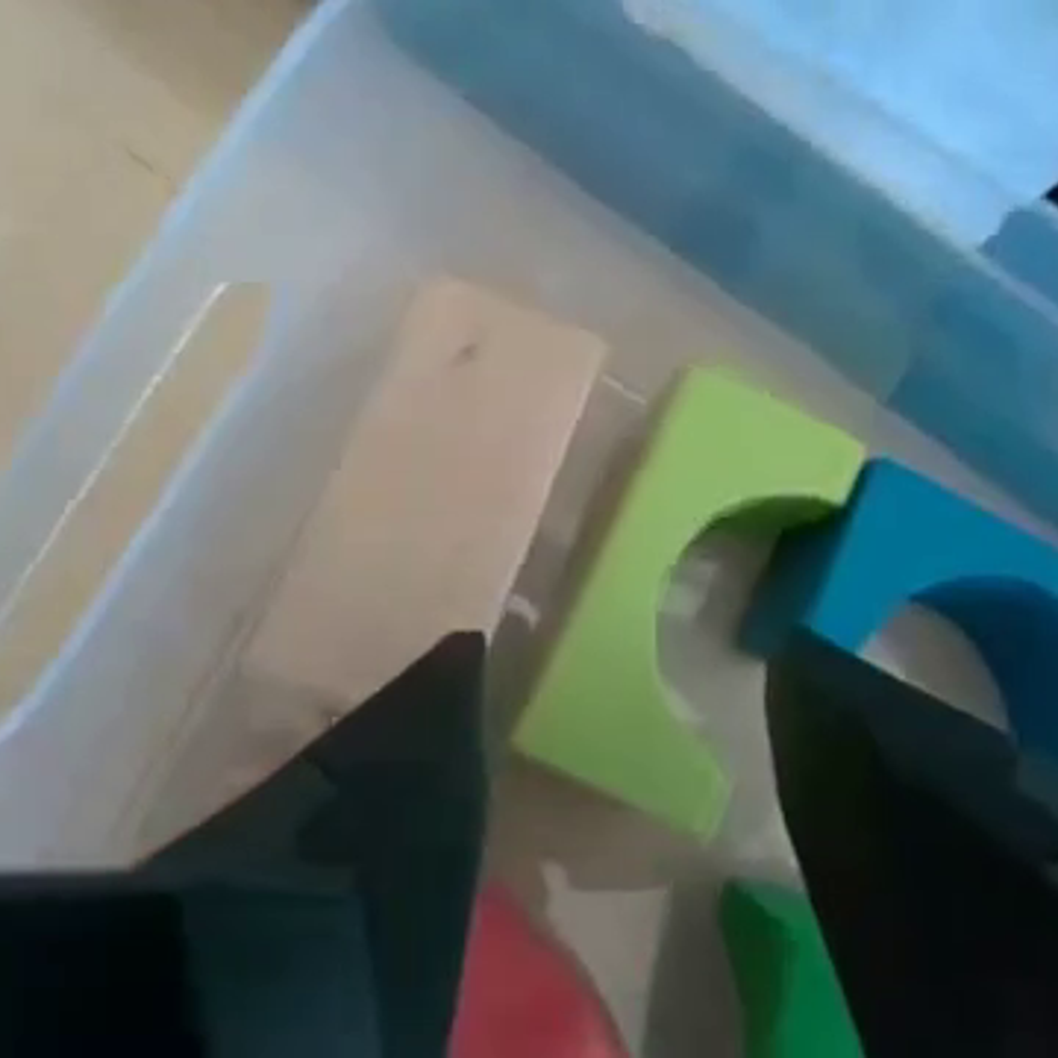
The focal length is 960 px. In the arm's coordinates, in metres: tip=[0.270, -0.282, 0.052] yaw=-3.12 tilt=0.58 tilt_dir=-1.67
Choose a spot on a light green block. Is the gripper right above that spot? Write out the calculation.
Light green block: at (615, 618)
Spot straight below the gripper: (597, 690)
Gap right in the image ≈ 0.002 m
Gap up in the image ≈ 0.010 m
Image right, in the arm's axes = (cos(yaw), sin(yaw)) = (cos(-3.12), sin(-3.12)) = (-1.000, -0.022)
Image up, in the arm's axes = (-sin(yaw), cos(yaw)) = (0.022, -1.000)
Move = gap right · image right + gap up · image up = 0.002 · (-1.000, -0.022) + 0.010 · (0.022, -1.000) = (-0.002, -0.010) m
Target = tip + move = (0.270, -0.282) + (-0.002, -0.010) = (0.268, -0.292) m
Distance to move = √((-0.002)² + (-0.010)²) = 0.010 m
Lined up (within 0.02 m)? 0.010 < 0.02, so yes
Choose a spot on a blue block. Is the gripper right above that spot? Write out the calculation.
Blue block: at (1000, 630)
Spot straight below the gripper: (597, 690)
Gap right in the image ≈ 0.068 m
Gap up in the image ≈ 0.011 m
Image right, in the arm's axes = (cos(yaw), sin(yaw)) = (cos(-3.12), sin(-3.12)) = (-1.000, -0.022)
Image up, in the arm's axes = (-sin(yaw), cos(yaw)) = (0.022, -1.000)
Move = gap right · image right + gap up · image up = 0.068 · (-1.000, -0.022) + 0.011 · (0.022, -1.000) = (-0.068, -0.012) m
Target = tip + move = (0.270, -0.282) + (-0.068, -0.012) = (0.202, -0.294) m
Distance to move = √((-0.068)² + (-0.012)²) = 0.069 m
Lined up (within 0.02 m)? 0.069 ≥ 0.02, so no
